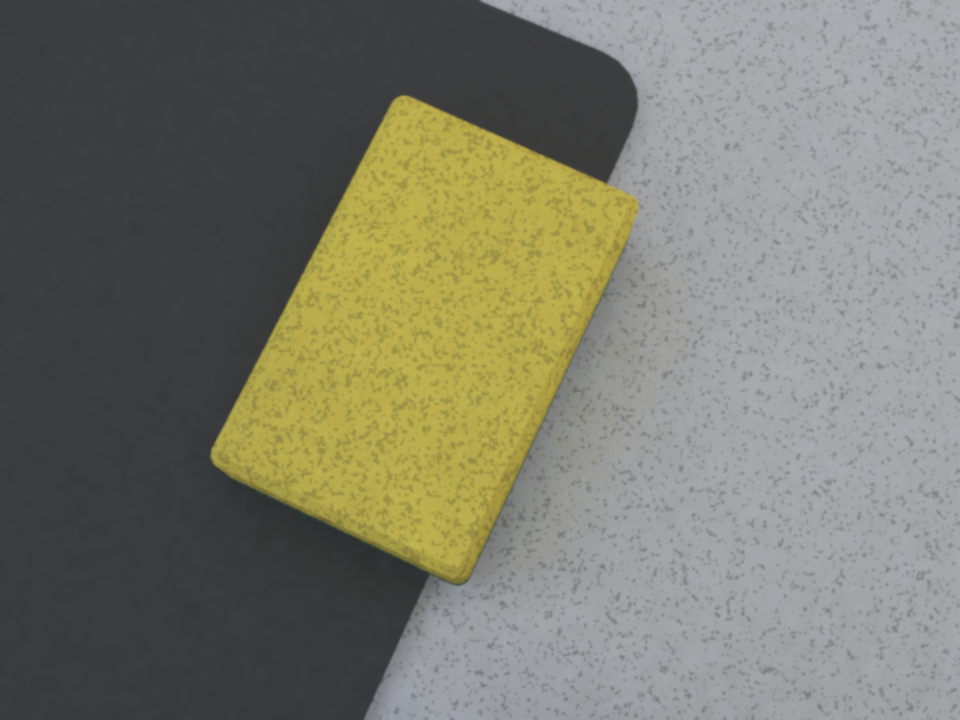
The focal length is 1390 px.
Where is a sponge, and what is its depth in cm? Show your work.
Location: (427, 339)
Endpoints: (334, 528), (516, 145)
Size in the image = √((516 - 334)² + (528 - 145)²) = 424 px
Real size ≈ 8.6 cm
Distance from the camera = focal length × real size / size in the image = 1390 × 8.6 / 424 = 28.2 cm
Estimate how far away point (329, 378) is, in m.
0.276
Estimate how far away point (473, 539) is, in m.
0.270
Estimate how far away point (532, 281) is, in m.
0.281
